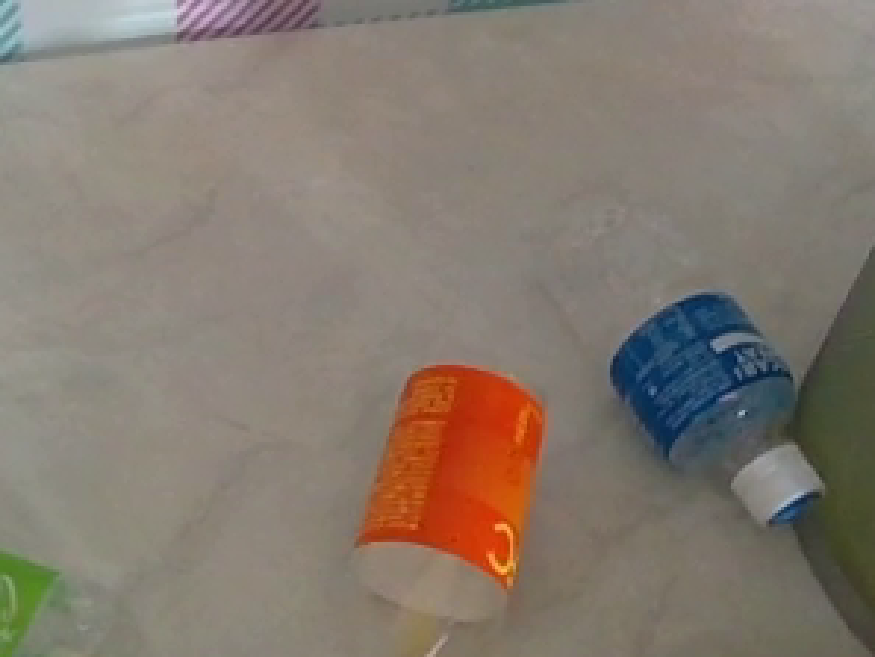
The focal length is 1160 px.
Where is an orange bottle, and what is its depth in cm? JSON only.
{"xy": [446, 514], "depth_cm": 40.5}
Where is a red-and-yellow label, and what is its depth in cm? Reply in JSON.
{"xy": [461, 458], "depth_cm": 41.9}
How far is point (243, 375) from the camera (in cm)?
50.7
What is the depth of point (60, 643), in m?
0.366
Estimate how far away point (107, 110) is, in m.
0.617
